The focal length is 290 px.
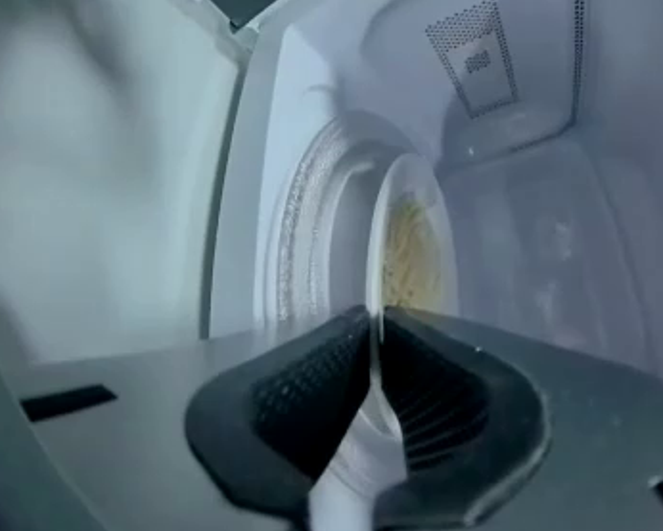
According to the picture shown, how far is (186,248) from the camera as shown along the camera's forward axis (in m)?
0.144

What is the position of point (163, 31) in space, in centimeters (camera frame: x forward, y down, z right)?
(12.4, -12.4, -10.6)

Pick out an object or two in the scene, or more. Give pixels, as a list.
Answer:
- plate (393, 242)

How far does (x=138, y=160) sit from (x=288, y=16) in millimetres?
117

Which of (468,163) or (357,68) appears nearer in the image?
(357,68)

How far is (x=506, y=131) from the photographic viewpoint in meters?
0.260

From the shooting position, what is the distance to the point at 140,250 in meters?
0.126

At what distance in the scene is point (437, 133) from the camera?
0.877 ft

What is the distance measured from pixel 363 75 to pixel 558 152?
25.8 centimetres

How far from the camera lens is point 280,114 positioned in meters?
0.131

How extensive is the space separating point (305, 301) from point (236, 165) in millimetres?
72

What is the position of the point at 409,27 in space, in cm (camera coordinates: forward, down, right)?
(13.6, -14.8, 4.6)

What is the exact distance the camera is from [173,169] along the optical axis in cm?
13.8

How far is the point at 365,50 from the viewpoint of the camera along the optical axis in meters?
0.151

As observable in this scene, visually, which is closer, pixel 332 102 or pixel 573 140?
pixel 332 102

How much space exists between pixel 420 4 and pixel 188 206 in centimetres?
17.5

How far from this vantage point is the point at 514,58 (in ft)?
0.533

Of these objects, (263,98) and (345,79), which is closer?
(263,98)
